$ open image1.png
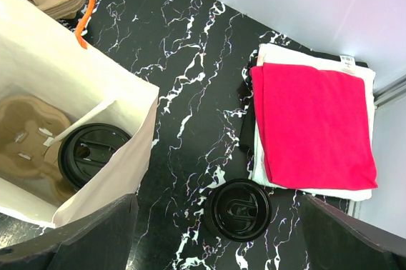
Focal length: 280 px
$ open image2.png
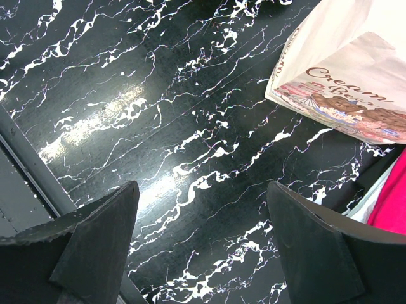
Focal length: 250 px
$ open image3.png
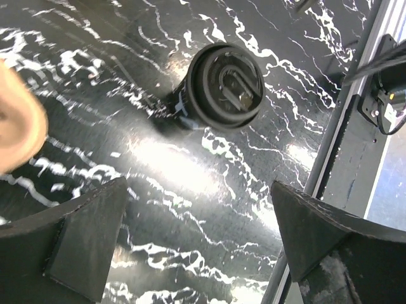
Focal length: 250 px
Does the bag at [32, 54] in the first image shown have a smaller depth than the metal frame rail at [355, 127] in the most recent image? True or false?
true
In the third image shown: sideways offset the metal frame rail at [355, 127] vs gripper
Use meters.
0.293 meters right
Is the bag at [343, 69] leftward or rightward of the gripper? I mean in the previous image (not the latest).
right
